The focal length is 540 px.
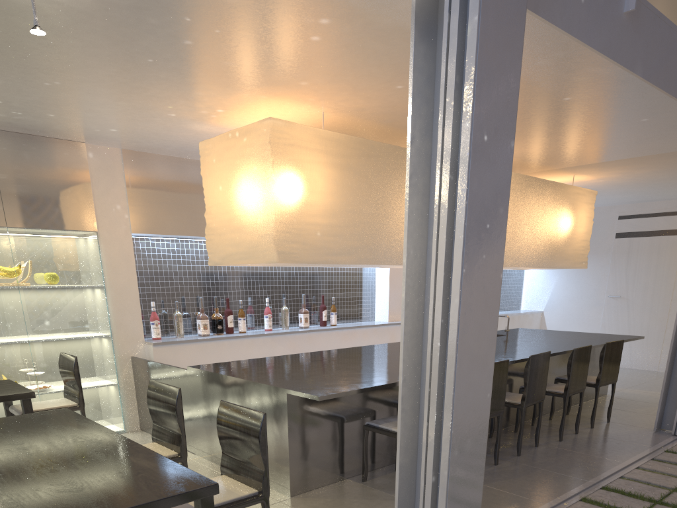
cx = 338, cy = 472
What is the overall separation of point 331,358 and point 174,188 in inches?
43.4

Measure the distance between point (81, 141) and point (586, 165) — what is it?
2.33 meters

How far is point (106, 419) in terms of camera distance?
101 inches

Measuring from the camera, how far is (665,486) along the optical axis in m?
1.93

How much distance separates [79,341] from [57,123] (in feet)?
2.69

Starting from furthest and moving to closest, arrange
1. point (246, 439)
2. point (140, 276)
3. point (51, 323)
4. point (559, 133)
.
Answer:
point (140, 276) → point (51, 323) → point (559, 133) → point (246, 439)

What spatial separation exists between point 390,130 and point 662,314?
3.10 m

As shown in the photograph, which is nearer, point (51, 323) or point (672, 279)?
point (51, 323)

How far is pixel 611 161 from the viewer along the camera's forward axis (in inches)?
103

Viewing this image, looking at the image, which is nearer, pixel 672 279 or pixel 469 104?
pixel 469 104

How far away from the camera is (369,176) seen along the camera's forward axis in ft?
6.48

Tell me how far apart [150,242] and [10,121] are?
2.49 feet

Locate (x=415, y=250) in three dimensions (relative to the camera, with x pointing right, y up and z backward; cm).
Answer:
(17, 49, -120)

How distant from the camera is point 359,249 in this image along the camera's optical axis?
2.03 meters

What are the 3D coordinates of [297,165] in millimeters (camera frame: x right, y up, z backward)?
(-134, 996, -1761)

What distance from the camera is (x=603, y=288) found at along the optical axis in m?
4.43

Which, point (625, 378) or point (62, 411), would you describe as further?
point (625, 378)

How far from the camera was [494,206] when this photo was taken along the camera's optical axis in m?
1.11

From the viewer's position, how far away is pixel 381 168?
78.9 inches

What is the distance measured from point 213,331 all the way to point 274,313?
18.5 inches

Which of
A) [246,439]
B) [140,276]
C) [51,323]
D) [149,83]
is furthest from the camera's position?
[140,276]

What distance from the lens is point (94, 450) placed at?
128cm

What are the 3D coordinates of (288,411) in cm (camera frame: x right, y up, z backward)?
(-16, 20, -175)
